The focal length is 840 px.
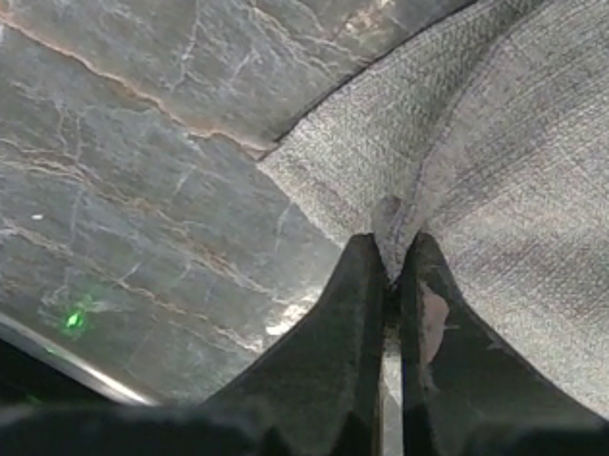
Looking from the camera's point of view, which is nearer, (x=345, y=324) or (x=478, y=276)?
(x=345, y=324)

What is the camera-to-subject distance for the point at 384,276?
125 millimetres

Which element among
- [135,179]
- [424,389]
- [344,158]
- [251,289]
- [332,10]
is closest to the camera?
[424,389]

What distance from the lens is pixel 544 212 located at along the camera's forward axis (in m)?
0.166

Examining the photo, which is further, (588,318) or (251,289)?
(251,289)

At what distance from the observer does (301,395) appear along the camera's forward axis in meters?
0.083

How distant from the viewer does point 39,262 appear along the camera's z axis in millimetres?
221

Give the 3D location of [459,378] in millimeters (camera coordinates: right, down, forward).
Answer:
(16, 15, 85)

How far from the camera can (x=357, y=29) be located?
0.149m

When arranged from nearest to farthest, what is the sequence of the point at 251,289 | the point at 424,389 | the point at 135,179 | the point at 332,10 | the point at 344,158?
1. the point at 424,389
2. the point at 332,10
3. the point at 344,158
4. the point at 135,179
5. the point at 251,289

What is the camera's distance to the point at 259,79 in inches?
6.39

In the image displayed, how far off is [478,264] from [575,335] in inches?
1.33

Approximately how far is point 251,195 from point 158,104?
29mm

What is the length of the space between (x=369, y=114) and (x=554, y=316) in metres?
0.068

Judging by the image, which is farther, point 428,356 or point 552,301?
point 552,301

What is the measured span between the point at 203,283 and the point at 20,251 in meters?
0.046

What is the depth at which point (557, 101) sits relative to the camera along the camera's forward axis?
0.147 m

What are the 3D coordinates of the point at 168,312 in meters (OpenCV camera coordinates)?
(-0.035, 0.022, 0.227)

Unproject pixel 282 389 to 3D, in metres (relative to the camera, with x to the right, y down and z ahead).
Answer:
(-0.002, 0.016, 0.084)

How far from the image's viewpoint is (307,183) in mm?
177

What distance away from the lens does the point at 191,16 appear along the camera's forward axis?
15.4 cm

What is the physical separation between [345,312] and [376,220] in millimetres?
76

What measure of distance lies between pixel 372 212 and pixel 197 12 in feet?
0.185
